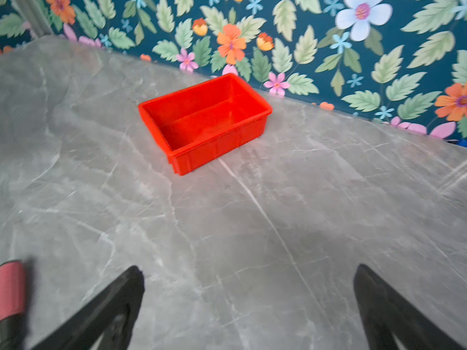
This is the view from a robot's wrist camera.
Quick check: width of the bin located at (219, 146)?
134 mm

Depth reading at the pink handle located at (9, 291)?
226 mm

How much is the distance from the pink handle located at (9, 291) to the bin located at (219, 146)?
292 mm

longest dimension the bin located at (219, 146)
199 mm

